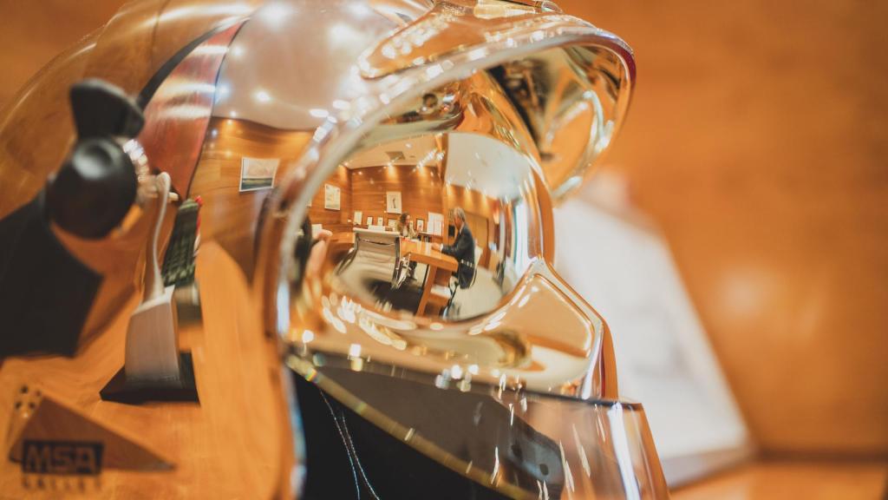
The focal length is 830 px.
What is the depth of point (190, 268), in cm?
28.1
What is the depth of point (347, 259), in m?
0.30
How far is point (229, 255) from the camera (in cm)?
27.6
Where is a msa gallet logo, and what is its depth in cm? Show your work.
Location: (62, 457)
Edges: (22, 457), (101, 458)
Apparent size = √((101 − 22)² + (458 − 457)²) = 79 px
Physical size ≈ 2.8 cm
Distance = focal length × physical size / apparent size = 830 × 2.8 / 79 = 29.4 cm
